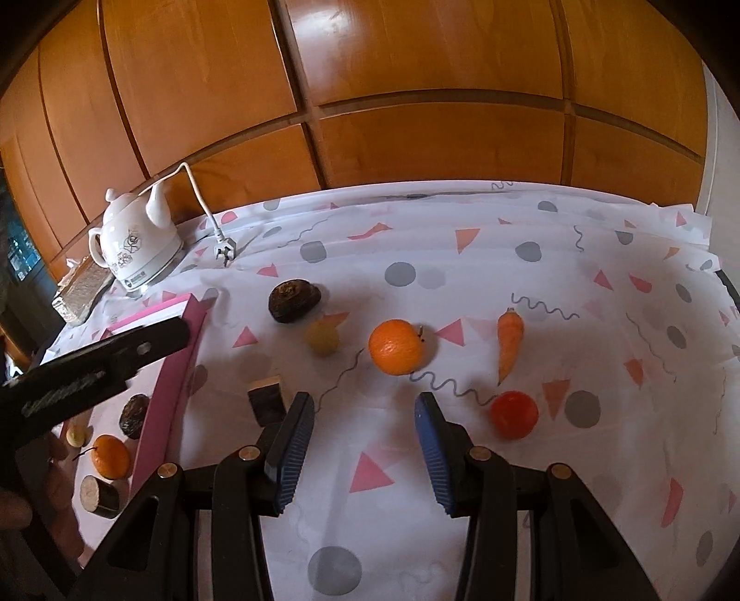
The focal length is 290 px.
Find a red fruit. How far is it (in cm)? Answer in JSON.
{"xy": [514, 414], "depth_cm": 14.1}
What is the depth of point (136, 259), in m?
0.35
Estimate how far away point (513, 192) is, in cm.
32.3
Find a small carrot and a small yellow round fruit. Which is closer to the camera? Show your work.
Small carrot: pixel (509, 328), depth ~ 19.0 cm
Small yellow round fruit: pixel (322, 336), depth ~ 21.3 cm
Comparison: 19.0 < 21.3
Answer: small carrot
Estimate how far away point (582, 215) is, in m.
0.28
